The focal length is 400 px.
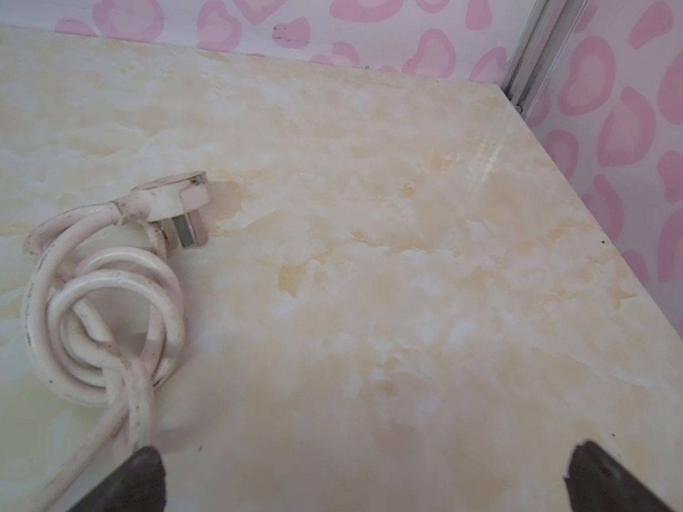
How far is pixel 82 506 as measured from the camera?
3.09 inches

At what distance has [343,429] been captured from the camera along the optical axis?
17.7 cm

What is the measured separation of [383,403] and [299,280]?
7.6 cm

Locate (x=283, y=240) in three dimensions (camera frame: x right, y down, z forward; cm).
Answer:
(-3.3, -0.9, 23.9)

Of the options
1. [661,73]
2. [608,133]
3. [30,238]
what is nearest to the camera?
[30,238]

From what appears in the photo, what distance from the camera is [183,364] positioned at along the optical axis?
0.185 meters

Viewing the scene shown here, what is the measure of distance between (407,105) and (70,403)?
0.320 meters

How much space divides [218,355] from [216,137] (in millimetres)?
160

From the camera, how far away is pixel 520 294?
0.793ft

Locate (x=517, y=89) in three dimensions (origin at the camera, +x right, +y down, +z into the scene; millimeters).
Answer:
(205, -181, 442)

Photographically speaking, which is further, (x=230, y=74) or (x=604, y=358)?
(x=230, y=74)

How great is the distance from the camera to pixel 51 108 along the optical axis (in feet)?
0.916

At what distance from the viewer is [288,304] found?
212 mm

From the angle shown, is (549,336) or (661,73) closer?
(549,336)

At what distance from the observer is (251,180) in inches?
10.52

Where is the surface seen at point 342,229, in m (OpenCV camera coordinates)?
(0.002, -0.016, 0.252)

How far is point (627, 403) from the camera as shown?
0.205 meters

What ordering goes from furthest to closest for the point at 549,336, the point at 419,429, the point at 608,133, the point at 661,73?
the point at 608,133 → the point at 661,73 → the point at 549,336 → the point at 419,429

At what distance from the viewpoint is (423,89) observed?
0.390m

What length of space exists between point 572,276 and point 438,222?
95 millimetres

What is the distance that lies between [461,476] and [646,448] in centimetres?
10.2

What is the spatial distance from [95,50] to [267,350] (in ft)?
0.969

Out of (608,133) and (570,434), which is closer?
(570,434)
